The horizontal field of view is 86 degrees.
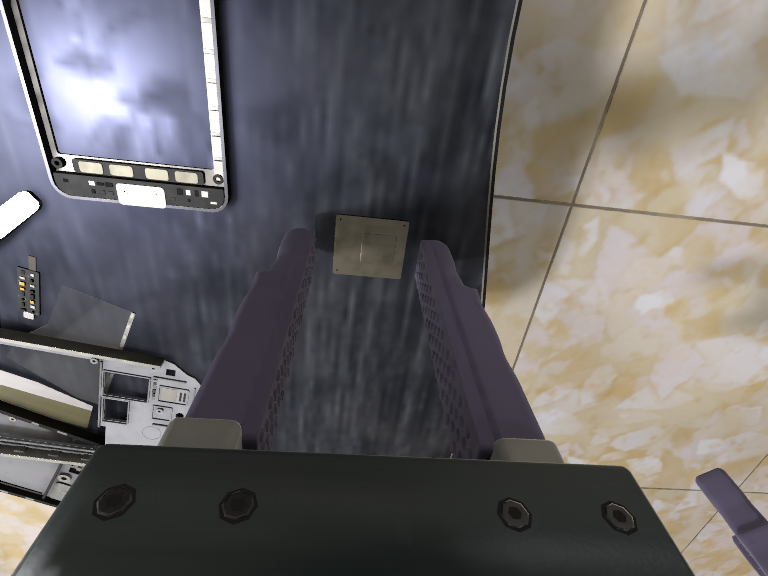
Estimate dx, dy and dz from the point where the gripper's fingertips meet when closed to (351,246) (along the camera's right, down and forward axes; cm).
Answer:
(-0.7, -0.4, 1.2)

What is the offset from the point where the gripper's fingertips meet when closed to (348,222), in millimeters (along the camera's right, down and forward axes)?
(-8, -14, 6)

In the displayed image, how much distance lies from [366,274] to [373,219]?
1.04 inches

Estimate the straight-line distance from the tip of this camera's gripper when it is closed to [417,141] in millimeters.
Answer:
48

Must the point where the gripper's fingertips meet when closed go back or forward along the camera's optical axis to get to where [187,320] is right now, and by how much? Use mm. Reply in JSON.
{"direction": "forward", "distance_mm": 29}

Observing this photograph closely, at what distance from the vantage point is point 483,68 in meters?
0.148

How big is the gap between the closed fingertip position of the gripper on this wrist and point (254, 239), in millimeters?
50

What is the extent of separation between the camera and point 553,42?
0.389 m

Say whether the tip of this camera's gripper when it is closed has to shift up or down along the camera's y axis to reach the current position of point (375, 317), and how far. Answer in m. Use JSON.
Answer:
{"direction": "down", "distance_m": 0.028}

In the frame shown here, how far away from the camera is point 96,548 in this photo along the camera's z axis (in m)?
0.047

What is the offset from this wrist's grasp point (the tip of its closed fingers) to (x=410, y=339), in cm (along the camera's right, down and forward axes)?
(2.0, 4.0, 4.0)

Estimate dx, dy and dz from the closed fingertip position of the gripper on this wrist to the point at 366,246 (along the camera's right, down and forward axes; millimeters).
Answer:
(-1, -4, 12)

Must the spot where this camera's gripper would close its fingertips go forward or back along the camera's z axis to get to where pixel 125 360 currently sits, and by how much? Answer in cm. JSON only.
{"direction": "forward", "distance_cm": 3.0}

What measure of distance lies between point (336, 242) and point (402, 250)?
29 mm

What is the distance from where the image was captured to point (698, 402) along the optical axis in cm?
64.1

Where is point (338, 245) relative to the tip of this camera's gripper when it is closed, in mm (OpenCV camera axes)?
(-13, -4, 11)

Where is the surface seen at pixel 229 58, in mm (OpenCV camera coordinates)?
(-54, -80, 143)

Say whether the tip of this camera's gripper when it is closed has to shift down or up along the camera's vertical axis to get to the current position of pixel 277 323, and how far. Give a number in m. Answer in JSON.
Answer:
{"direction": "down", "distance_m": 0.023}

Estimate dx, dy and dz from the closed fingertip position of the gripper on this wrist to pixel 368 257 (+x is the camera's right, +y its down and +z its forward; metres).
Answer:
(0.000, 0.001, 0.015)

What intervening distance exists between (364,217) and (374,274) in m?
0.028
